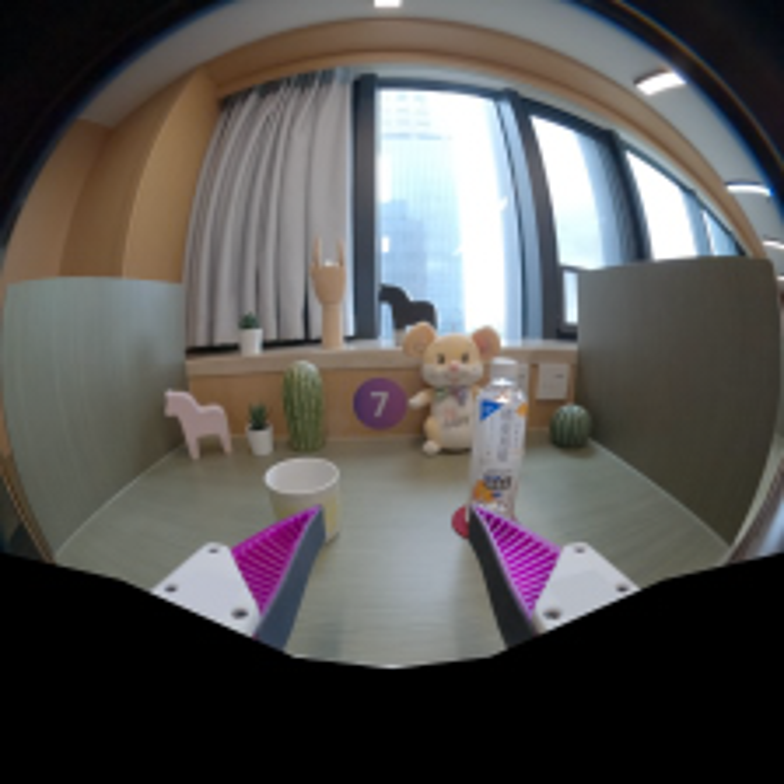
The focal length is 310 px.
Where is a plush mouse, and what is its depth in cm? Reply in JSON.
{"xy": [453, 365], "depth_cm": 55.9}
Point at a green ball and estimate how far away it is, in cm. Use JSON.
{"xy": [568, 425], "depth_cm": 57.1}
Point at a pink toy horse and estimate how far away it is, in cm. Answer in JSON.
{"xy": [197, 421], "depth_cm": 54.7}
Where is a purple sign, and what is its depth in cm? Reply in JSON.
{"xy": [379, 404], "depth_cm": 68.2}
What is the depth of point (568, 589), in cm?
6.7
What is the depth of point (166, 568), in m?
0.24
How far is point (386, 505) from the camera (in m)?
0.43
